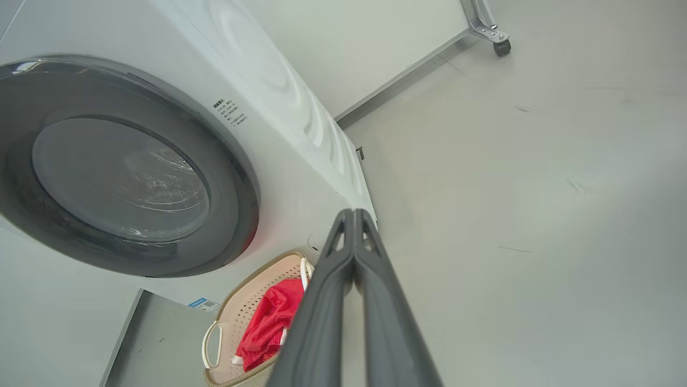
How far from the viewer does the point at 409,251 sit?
531mm

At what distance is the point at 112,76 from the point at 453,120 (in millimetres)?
703

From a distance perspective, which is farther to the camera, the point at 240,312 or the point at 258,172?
the point at 240,312

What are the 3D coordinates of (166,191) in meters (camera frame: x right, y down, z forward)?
(-0.329, -0.001, 0.502)

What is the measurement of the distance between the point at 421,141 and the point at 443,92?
21.0 centimetres

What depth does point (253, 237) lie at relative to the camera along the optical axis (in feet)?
1.618

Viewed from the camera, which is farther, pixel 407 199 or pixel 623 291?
pixel 407 199

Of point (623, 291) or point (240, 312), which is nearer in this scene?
point (623, 291)

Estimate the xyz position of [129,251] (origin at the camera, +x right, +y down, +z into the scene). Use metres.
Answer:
(-0.426, 0.122, 0.529)

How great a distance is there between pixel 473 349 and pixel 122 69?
0.599m

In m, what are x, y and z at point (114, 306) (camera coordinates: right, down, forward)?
(-0.832, 0.423, 0.948)

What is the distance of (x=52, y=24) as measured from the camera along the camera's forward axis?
0.921 feet

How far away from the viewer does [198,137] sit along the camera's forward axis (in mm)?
381

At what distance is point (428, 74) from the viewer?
0.927 meters

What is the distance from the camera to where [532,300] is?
0.357m

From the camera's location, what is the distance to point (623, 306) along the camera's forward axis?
29.2cm

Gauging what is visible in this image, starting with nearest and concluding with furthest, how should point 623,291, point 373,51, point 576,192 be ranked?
1. point 623,291
2. point 576,192
3. point 373,51

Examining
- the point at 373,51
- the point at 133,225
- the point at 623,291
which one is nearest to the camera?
the point at 623,291

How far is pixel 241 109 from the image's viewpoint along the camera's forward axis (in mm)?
375

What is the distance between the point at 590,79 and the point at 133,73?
2.637 feet

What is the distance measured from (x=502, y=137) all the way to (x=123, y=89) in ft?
2.206

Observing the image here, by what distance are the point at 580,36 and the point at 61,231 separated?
1185 mm

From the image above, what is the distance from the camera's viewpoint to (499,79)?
2.250 feet
